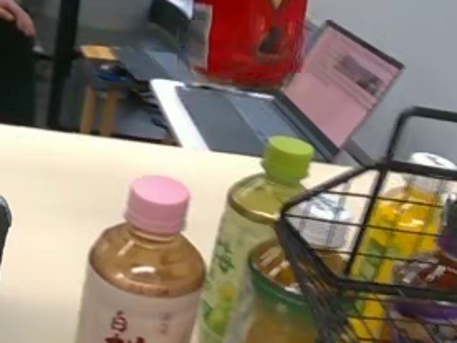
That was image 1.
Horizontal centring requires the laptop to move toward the left.
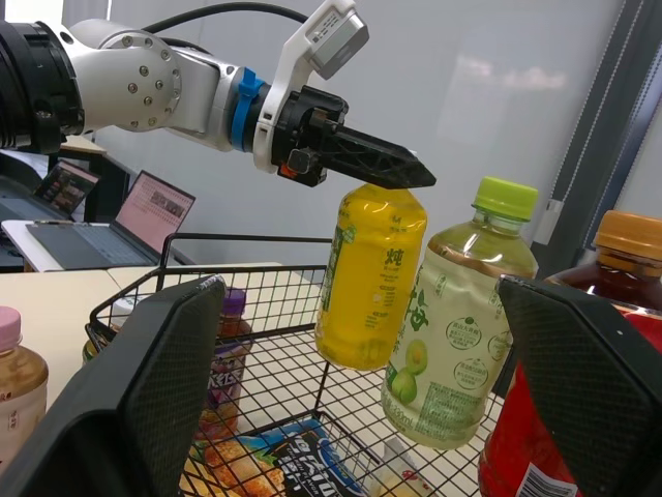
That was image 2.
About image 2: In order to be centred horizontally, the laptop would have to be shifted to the right.
